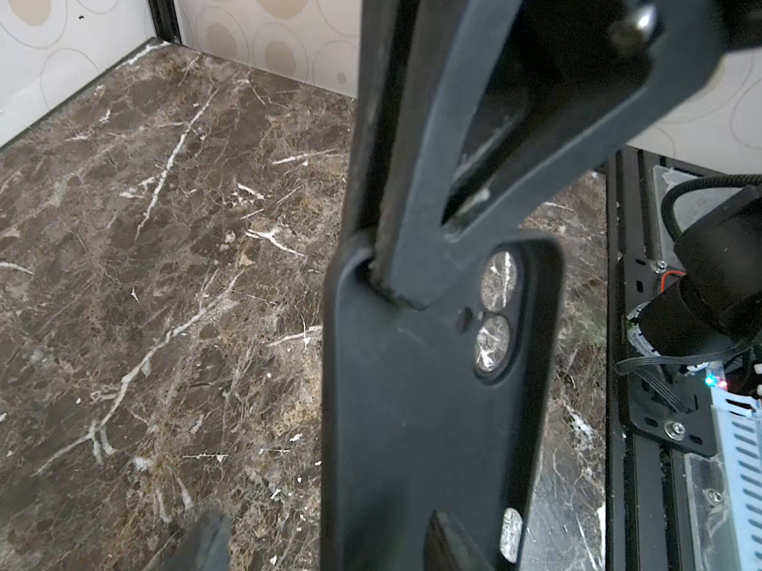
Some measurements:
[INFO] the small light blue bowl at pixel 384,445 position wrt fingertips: small light blue bowl not visible
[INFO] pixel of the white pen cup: not in frame
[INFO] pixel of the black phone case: 413,429
